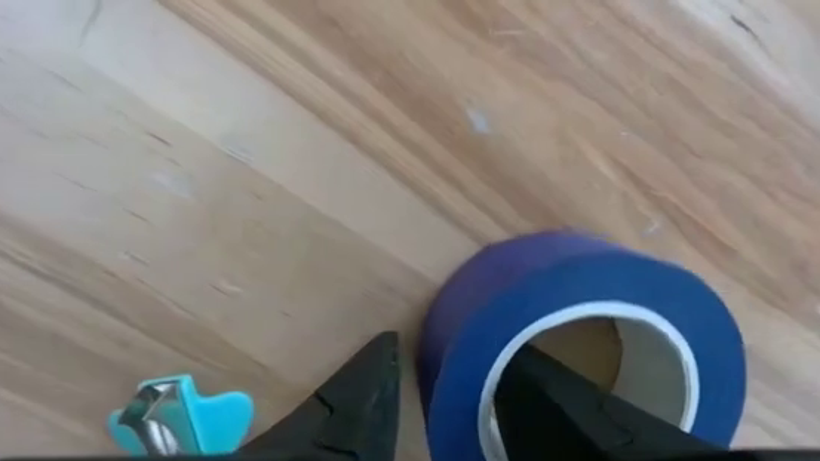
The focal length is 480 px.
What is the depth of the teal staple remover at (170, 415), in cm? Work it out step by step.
Physical span ≈ 3.2 cm
Opposite edges: (110, 415), (252, 415)
Span in the image = 252 - 110 = 142 px
Distance = focal length * physical span / span in the image = 480 * 3.2 / 142 = 10.8 cm
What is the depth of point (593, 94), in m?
0.103
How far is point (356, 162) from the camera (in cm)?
10.2
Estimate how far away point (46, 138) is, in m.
0.097
